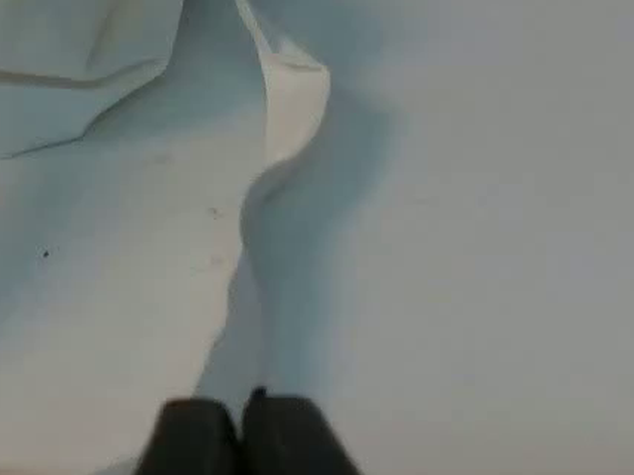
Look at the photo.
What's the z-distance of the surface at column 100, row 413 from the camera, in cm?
31.9 centimeters.

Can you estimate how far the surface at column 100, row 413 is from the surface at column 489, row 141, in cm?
15.4 centimeters.

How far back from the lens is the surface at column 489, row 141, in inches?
16.1 inches.

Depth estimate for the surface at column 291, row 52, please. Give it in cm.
41.7 centimeters.

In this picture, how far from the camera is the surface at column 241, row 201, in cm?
38.0 centimeters.

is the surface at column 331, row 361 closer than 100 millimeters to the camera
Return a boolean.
False

